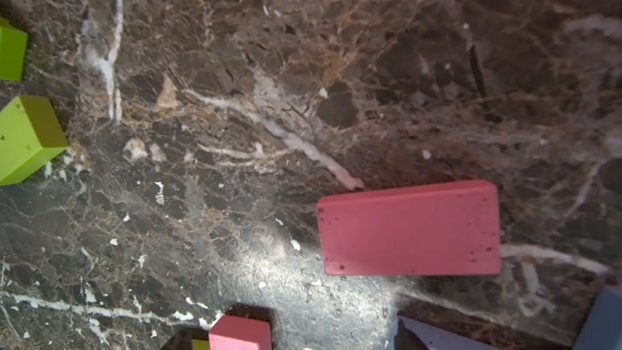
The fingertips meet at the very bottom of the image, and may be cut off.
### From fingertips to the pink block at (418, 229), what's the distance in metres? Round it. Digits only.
0.06

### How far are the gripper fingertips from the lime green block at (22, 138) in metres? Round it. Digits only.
0.18

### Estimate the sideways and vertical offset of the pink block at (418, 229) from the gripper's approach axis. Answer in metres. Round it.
0.04 to the right, 0.03 up

